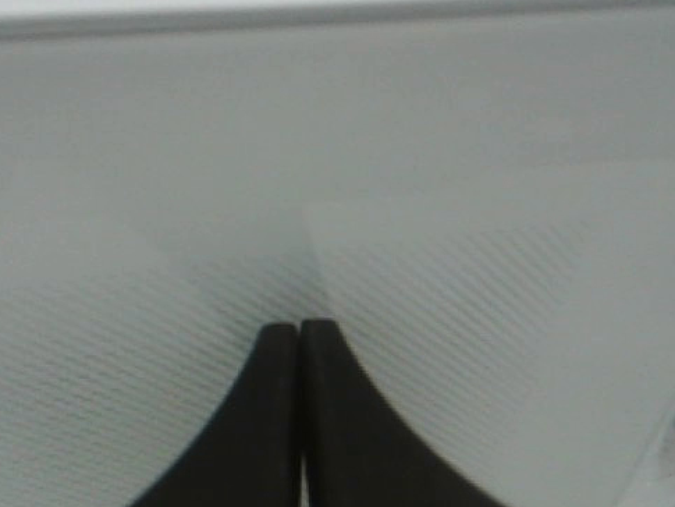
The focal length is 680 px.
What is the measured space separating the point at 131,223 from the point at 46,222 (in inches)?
0.49

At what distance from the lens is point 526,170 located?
0.12m

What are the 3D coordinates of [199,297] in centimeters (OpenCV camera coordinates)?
(-2.4, 0.8, 11.7)

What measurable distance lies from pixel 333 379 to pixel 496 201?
0.05 m

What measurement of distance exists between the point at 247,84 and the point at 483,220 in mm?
52

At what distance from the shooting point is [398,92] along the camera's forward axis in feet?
0.35

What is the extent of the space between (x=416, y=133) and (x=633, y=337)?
82mm

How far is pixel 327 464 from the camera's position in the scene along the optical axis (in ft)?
0.26

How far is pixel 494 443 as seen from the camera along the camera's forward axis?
16.9cm

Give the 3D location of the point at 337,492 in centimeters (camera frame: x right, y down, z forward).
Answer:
(0.0, 2.4, 7.2)

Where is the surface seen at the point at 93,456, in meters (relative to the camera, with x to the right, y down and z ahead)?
(-0.046, 0.038, 0.132)

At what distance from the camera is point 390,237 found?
12.2 centimetres

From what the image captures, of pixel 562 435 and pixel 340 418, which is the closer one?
pixel 340 418

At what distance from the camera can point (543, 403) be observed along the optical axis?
166 mm

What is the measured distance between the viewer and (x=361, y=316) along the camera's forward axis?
5.16 inches

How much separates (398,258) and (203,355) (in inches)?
1.56

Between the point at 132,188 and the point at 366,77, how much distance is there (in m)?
0.04

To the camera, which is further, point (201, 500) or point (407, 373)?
point (407, 373)

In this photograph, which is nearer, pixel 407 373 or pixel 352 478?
pixel 352 478

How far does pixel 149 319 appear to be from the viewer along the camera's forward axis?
11.7 centimetres

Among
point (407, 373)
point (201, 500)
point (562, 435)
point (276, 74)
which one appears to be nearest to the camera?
point (201, 500)

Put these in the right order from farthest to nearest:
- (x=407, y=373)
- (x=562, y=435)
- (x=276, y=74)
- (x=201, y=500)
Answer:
(x=562, y=435)
(x=407, y=373)
(x=276, y=74)
(x=201, y=500)

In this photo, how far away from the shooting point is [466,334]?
0.14 m
